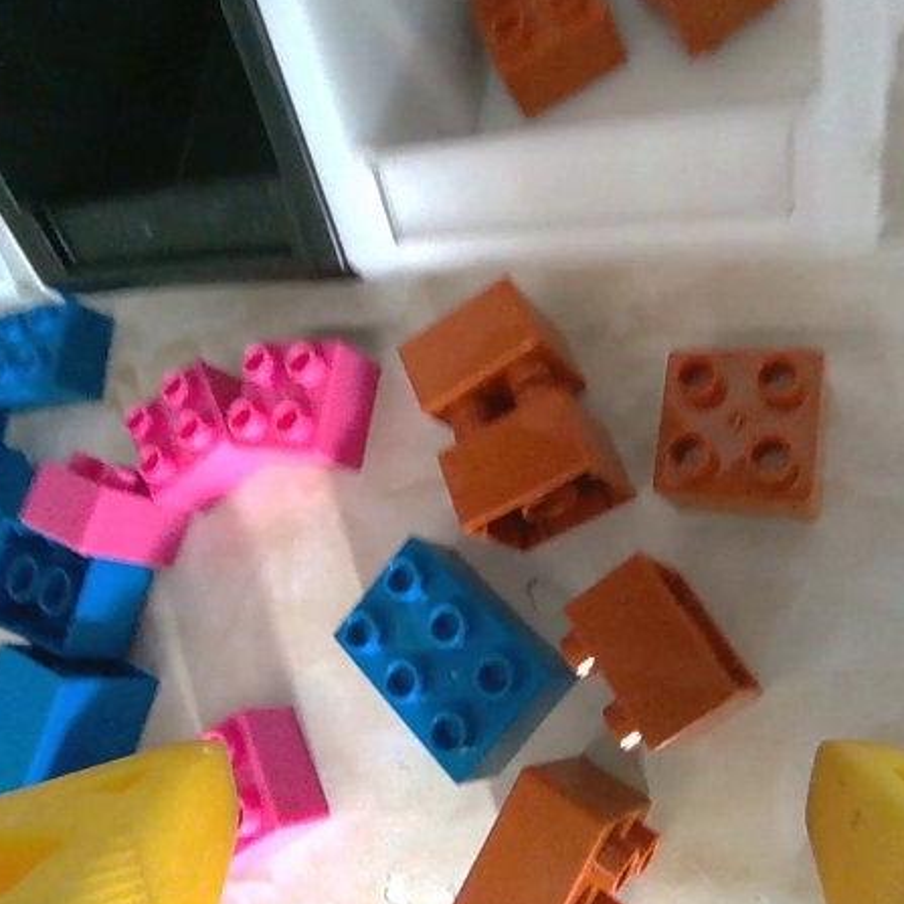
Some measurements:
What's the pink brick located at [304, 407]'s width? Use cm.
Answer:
3.7 cm.
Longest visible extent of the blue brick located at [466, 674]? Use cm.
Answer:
4.9 cm.
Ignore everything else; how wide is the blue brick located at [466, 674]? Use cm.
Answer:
3.4 cm.
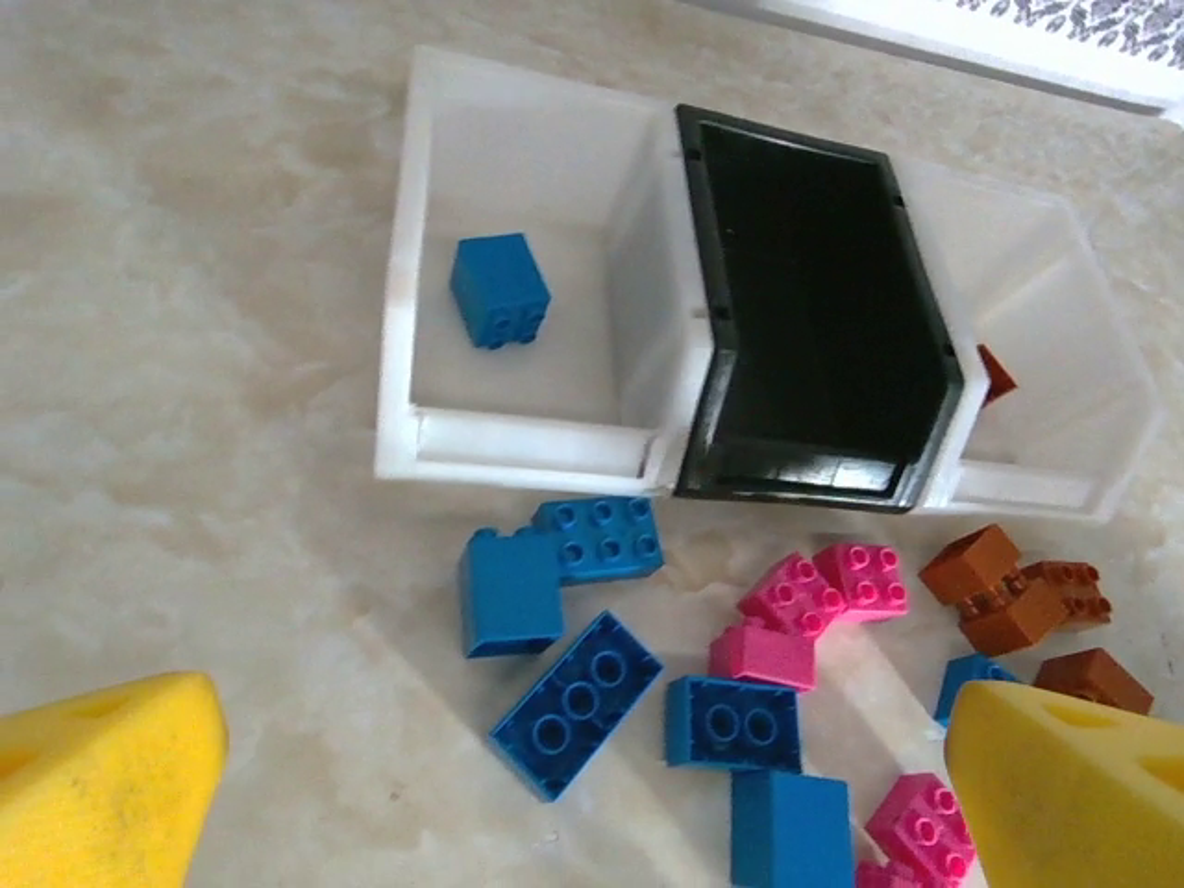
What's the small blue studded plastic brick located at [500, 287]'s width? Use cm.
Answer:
4.0 cm.
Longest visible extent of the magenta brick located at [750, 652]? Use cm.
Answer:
4.1 cm.
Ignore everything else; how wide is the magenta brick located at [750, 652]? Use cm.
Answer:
2.0 cm.
